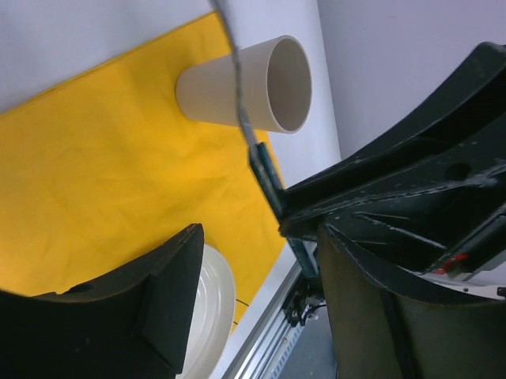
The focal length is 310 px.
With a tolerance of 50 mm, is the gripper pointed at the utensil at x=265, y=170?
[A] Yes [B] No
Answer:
[A] Yes
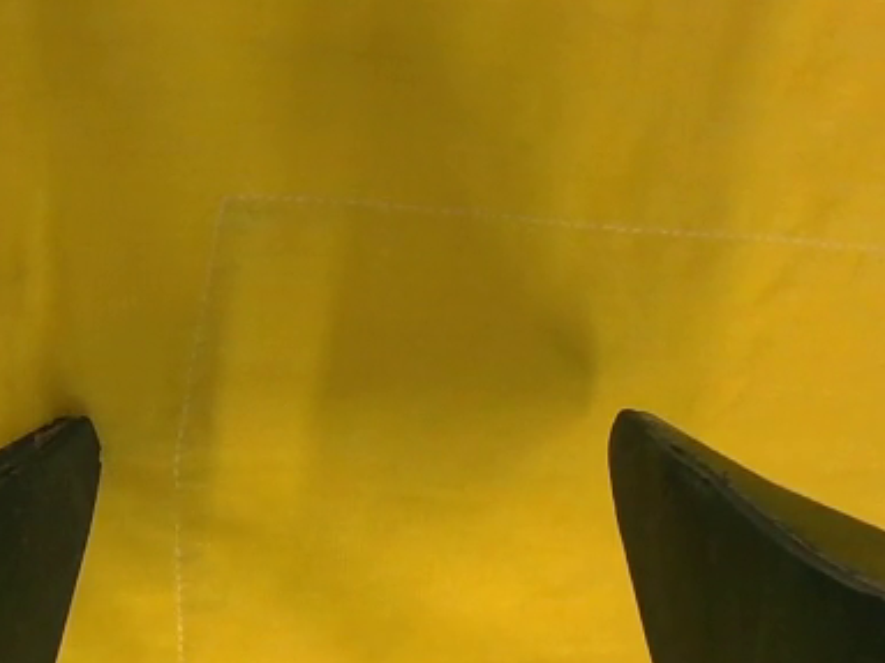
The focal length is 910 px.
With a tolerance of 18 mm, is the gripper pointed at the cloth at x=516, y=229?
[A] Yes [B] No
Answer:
[B] No
